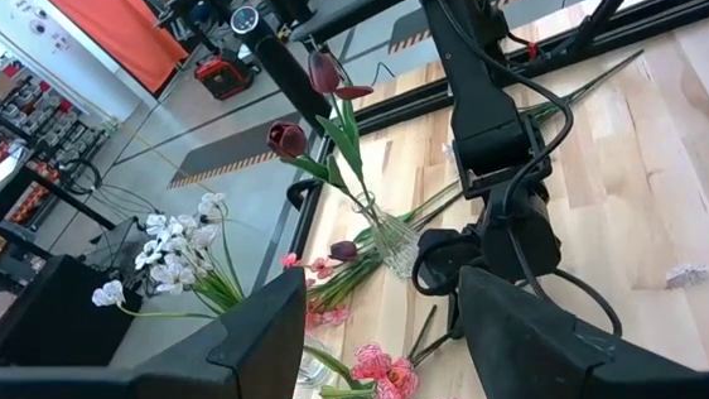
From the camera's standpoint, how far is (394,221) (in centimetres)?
56.5

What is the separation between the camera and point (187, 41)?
18.404 feet

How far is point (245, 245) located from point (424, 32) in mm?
1879

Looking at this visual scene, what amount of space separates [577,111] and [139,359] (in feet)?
8.30

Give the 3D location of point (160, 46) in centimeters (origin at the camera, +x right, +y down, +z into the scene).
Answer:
(-265.5, -209.9, 557.7)

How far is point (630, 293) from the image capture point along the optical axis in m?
0.43

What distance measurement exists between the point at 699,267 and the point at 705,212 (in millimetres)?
69

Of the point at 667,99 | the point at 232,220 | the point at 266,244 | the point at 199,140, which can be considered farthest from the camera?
the point at 199,140

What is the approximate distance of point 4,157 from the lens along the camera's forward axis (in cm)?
272.7

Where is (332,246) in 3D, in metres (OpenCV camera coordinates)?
(-0.036, 0.078, 0.669)

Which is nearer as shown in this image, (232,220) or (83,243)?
(232,220)

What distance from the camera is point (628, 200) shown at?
498 millimetres

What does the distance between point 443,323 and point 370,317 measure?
114 millimetres

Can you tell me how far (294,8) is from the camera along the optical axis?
1.13 meters

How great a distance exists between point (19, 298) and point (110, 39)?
4.02m

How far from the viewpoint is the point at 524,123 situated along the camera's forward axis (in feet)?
1.31

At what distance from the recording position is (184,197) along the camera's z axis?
3320 millimetres

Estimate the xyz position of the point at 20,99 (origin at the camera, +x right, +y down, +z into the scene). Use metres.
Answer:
(-4.234, -1.272, 5.087)

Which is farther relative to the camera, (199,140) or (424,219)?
(199,140)

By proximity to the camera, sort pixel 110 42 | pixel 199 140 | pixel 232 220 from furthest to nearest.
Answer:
pixel 110 42
pixel 199 140
pixel 232 220

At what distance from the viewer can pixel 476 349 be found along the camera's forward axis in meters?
0.09

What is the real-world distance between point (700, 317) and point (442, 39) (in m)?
0.36

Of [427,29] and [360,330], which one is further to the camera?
[427,29]
